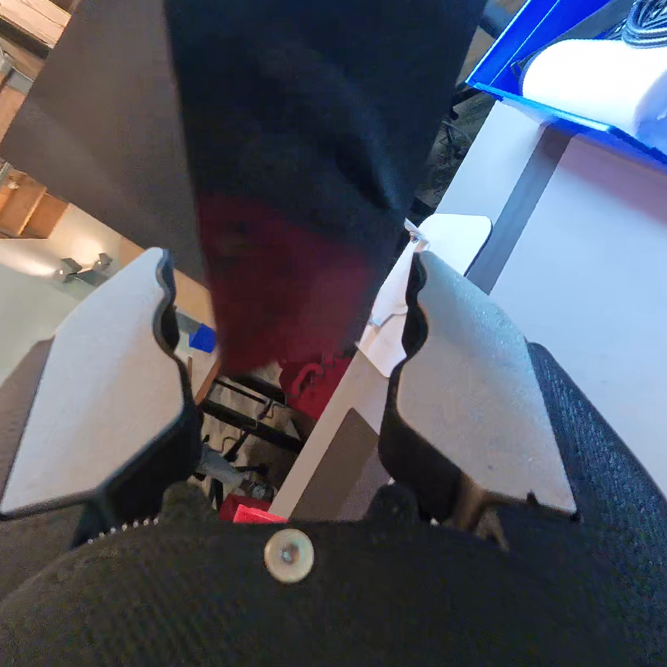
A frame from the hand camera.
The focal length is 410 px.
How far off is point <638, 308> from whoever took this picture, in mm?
around 302 millimeters

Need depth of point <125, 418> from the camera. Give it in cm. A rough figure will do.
around 7 centimeters

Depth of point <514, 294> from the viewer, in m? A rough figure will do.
around 0.40 meters

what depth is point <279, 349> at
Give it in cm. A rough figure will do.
around 17 centimeters

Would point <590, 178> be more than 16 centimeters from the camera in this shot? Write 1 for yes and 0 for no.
1

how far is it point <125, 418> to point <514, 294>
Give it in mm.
around 395 millimeters

